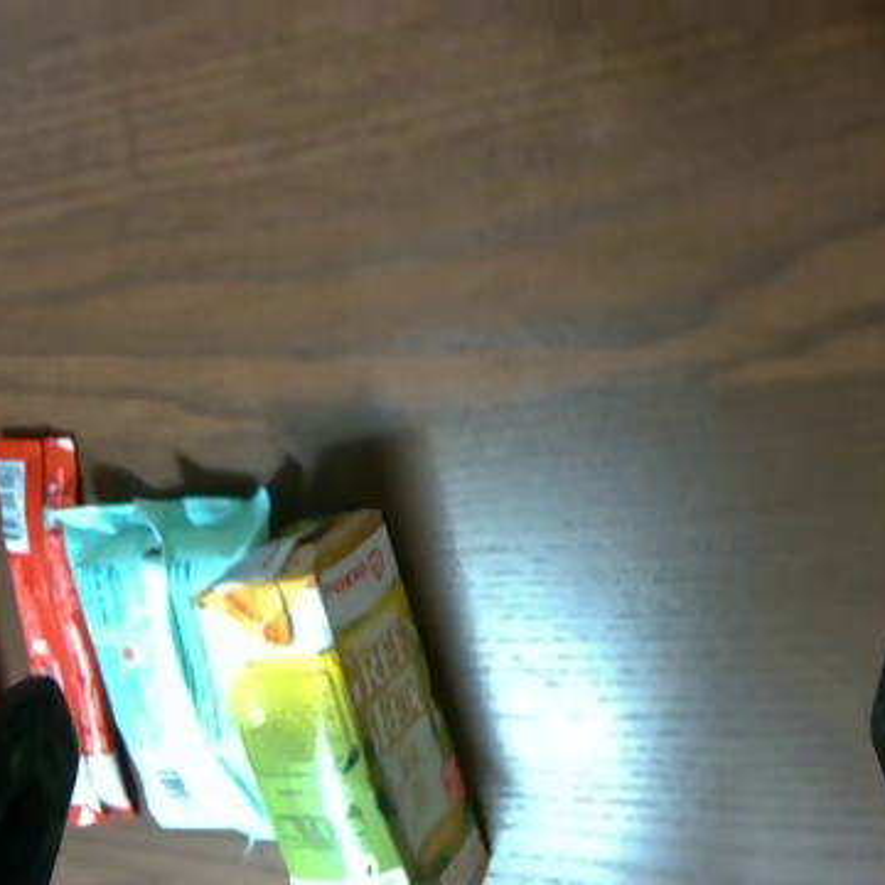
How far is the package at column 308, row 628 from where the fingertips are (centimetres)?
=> 12.2 cm.
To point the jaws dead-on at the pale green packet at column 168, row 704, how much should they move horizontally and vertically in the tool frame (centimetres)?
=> Left by 9.3 cm; down by 11.4 cm.
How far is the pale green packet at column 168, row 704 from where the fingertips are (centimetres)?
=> 19.4 cm.
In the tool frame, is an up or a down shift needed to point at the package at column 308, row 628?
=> Down.
